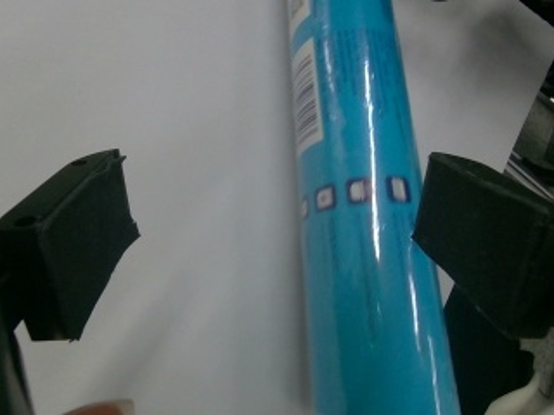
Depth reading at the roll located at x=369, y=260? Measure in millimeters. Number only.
163
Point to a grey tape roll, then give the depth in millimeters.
no grey tape roll visible
